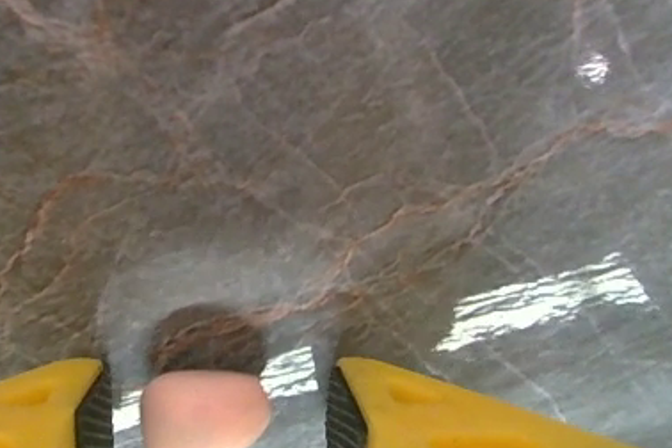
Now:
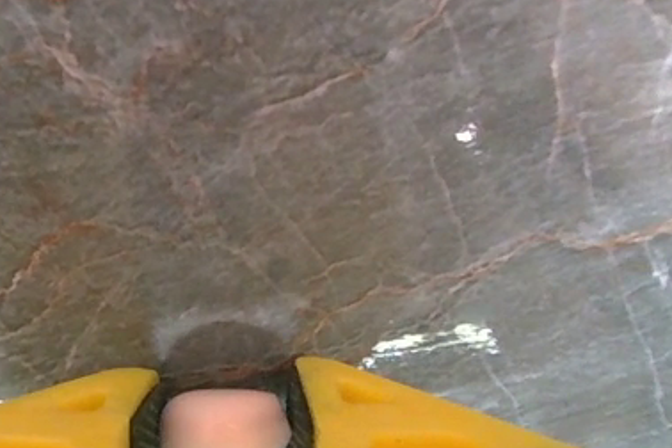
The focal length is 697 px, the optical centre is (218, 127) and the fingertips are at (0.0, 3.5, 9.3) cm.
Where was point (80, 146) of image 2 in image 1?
[57, 95]
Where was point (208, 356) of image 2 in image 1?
[239, 299]
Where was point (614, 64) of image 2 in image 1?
out of view
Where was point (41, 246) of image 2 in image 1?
[44, 203]
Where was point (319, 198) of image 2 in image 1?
[316, 116]
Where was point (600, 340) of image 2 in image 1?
out of view
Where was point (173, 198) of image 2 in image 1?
[162, 136]
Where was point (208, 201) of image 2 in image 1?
[199, 135]
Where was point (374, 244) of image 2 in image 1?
[388, 160]
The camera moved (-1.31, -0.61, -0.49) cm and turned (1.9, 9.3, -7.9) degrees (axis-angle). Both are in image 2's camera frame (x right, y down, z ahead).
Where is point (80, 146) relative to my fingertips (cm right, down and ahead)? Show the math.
In image 1: (57, 95)
Lens distortion: small
Without the rotation = (57, 95) rotated by (-1.9, -9.3, 7.9) degrees = (-62, 86)
Disparity in x = -62 − 80 = -142 px
Pixels from centre = -62 − 218 = -280 px
Depth = (focal length × move right − pixels from centre × move ahead) ÷ disparity = (697 × (-1.31) − (-280) × (-0.49)) ÷ (-142) = (-913.07 − 137.2) ÷ (-142) = -1050.27 ÷ (-142) = 7.4 cm
Right of the camera = (x − centre x) × depth ÷ focal length = (80 − 218) × 7.4 ÷ 697 = -1.5 cm
Down from the camera = (y − centre y) × depth ÷ focal length = (146 − 127) × 7.4 ÷ 697 = 0.2 cm
From the fingertips = (right, down, depth) − fingertips = (-1.5, 0.2, 7.4) − (0.0, 3.5, 9.3) = (-1.5, -3.3, -1.9) cm
Between the fingers? no
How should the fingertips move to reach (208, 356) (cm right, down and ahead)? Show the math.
In image 1: (239, 299)
Lens distortion: small
Without the rotation = (239, 299) rotated by (-1.9, -9.3, 7.9) degrees = (99, 319)
Disparity in x = 99 − 208 = -109 px
Pixels from centre = 99 − 218 = -119 px
Depth = (focal length × move right − pixels from centre × move ahead) ÷ disparity = (697 × (-1.31) − (-119) × (-0.49)) ÷ (-109) = (-913.07 − 58.31) ÷ (-109) = -971.38 ÷ (-109) = 8.9 cm
Right of the camera = (x − centre x) × depth ÷ focal length = (208 − 218) × 8.9 ÷ 697 = -0.1 cm
Down from the camera = (y − centre y) × depth ÷ focal length = (356 − 127) × 8.9 ÷ 697 = 2.9 cm
From the fingertips = (right, down, depth) − fingertips = (-0.1, 2.9, 8.9) − (0.0, 3.5, 9.3) = (-0.1, -0.6, -0.4) cm
Between the fingers? yes
